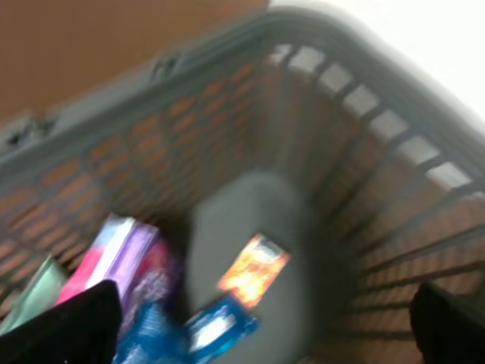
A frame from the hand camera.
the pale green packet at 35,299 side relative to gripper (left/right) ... Left
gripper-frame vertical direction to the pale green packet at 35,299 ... Down
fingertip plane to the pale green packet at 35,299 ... 14.4 centimetres
